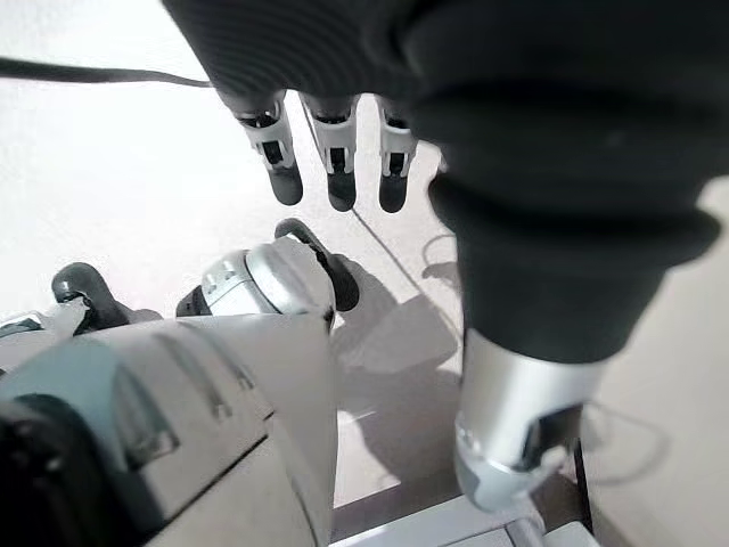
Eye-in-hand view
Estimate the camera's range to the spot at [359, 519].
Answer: 717 mm
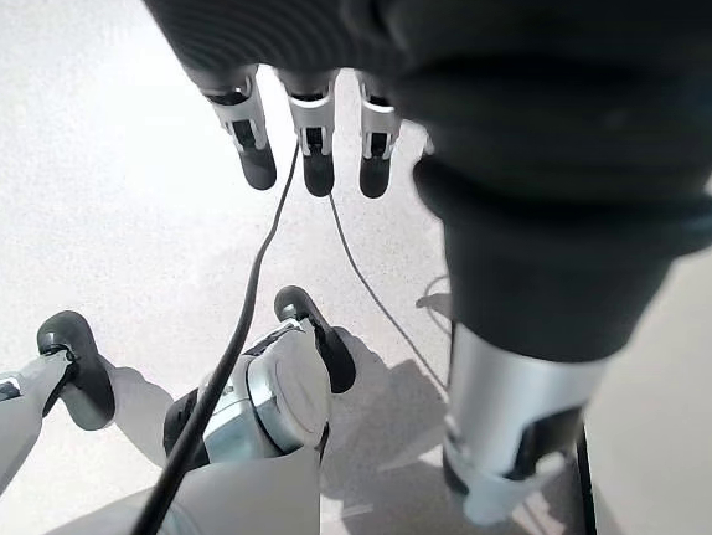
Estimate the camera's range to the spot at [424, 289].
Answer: 632 mm
